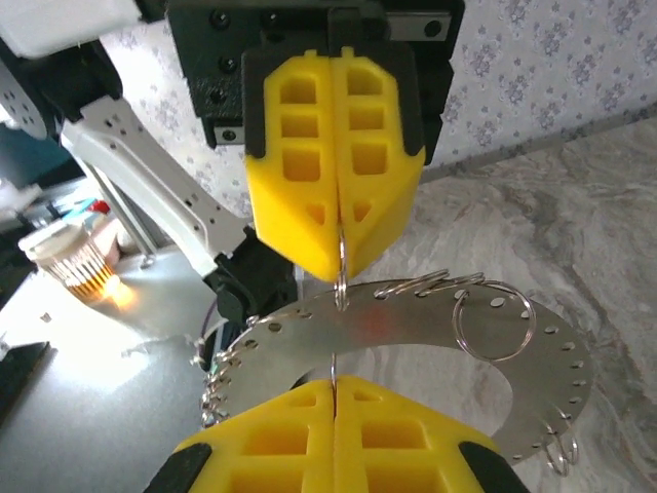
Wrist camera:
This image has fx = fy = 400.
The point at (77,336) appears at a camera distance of 0.633 m.
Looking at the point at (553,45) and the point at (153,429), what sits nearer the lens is the point at (153,429).
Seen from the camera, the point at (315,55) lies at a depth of 0.120 m.
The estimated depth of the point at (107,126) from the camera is 0.382 m.
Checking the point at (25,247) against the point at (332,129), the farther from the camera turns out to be the point at (25,247).
